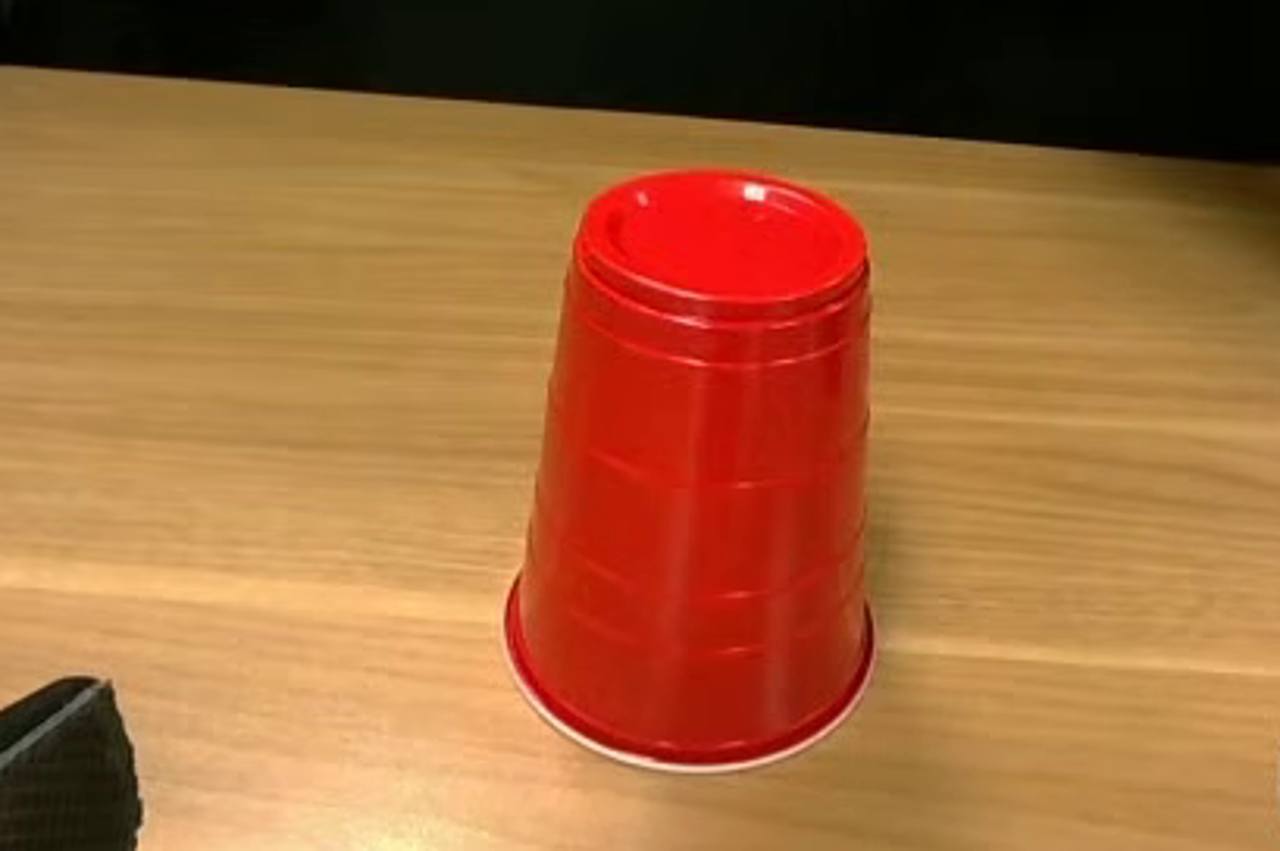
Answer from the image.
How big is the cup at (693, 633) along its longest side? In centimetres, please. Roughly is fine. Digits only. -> 13
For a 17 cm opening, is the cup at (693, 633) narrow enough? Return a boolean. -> True
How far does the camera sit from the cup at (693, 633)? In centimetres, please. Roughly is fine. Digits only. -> 27
